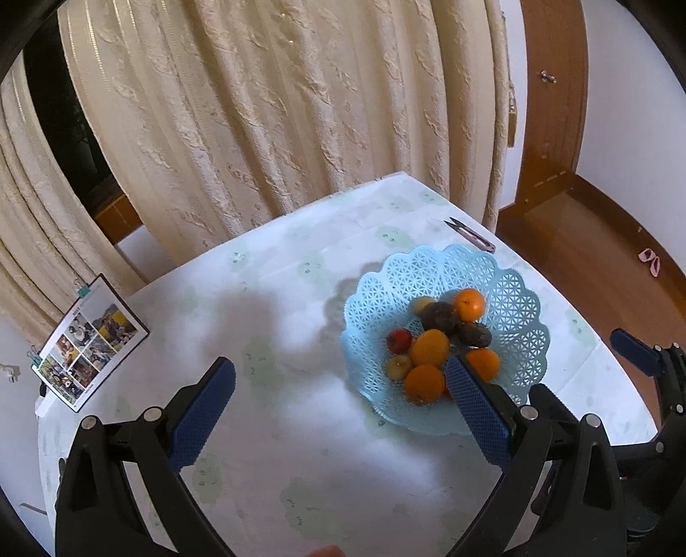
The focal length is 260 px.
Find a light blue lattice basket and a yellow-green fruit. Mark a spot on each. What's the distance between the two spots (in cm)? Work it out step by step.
Light blue lattice basket: pixel (425, 271), depth ≈ 31.1 cm
Yellow-green fruit: pixel (398, 366), depth ≈ 24.2 cm
Gap in the image plane ≈ 10.5 cm
Depth gap = 31.1 − 24.2 = 6.9 cm
Distance = √(gap in the image plane² + depth gap²) = √(10.5² + 6.9²) = 12.6 cm
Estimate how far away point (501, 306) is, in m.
0.264
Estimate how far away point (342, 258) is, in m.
0.398
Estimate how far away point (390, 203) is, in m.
0.466
